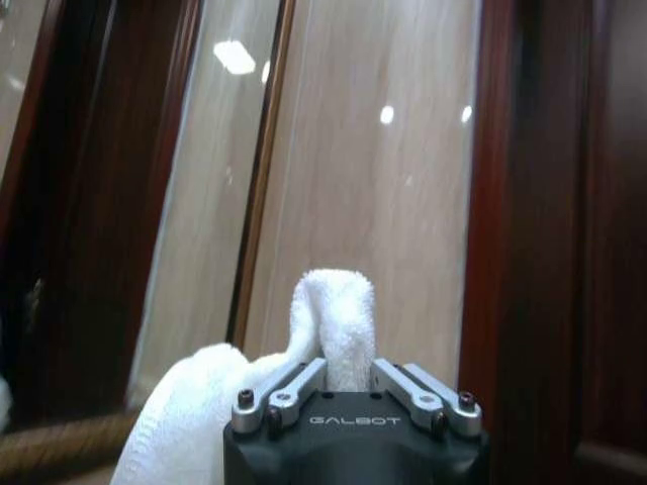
Operator: What depth would a depth sensor at the camera report for the towel at (334, 314)?
Robot: 7.9 inches
Operator: Pixel (152, 53) vs pixel (528, 67), which is nearer the lens?
Robot: Pixel (528, 67)
Operator: Which of pixel (275, 208) and pixel (222, 67) is the camera farther from?
Robot: Pixel (222, 67)
Operator: what's the gap in depth from pixel (344, 368) to pixel (417, 285)
Robot: 16.2 inches
Operator: Roughly how far is the towel at (334, 314) from pixel (222, 67) in the actual scene?
Robot: 32.5 inches
Operator: how far is it pixel (152, 53) to pixel (417, 285)
Robot: 40.5 inches
